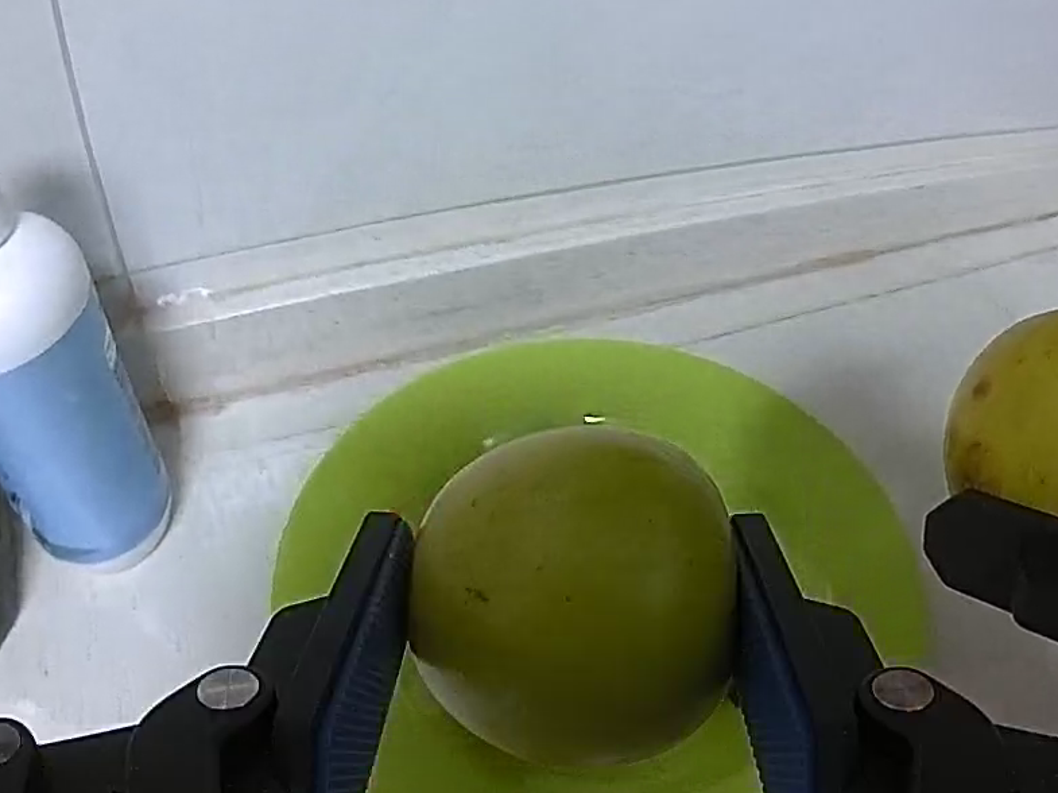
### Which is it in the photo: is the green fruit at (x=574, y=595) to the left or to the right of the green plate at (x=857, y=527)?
Left

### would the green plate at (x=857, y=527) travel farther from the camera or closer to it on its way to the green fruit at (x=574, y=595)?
Closer

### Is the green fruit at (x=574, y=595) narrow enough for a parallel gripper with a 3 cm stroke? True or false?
False

